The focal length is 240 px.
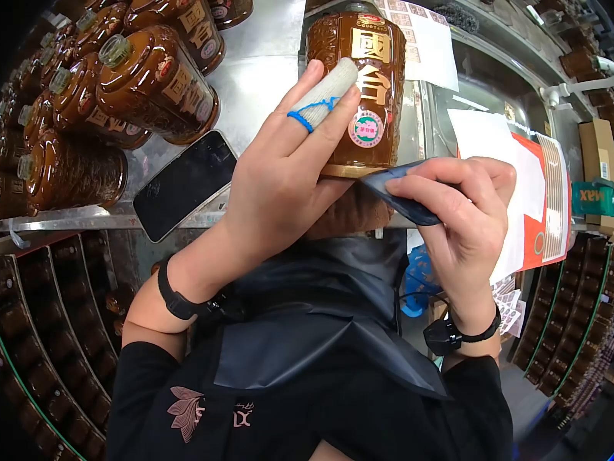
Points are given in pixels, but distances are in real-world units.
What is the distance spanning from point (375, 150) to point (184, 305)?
0.787 ft

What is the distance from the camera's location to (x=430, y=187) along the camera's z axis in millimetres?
129

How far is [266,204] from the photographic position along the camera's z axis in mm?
152

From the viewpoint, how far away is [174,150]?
0.868 feet

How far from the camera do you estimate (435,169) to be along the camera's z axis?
138 millimetres

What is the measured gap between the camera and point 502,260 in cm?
31.3

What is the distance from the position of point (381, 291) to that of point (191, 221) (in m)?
0.30

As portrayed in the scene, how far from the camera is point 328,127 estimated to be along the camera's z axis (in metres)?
0.14

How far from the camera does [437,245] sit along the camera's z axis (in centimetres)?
15.6

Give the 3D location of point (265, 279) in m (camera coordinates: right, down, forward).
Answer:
(-0.059, 0.068, 0.325)

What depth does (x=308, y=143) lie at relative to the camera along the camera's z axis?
0.470ft

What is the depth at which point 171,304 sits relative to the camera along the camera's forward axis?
8.58 inches

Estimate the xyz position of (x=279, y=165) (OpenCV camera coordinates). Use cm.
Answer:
(-1.7, -4.0, 14.2)

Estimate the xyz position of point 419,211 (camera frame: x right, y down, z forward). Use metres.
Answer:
(0.072, -0.012, 0.139)
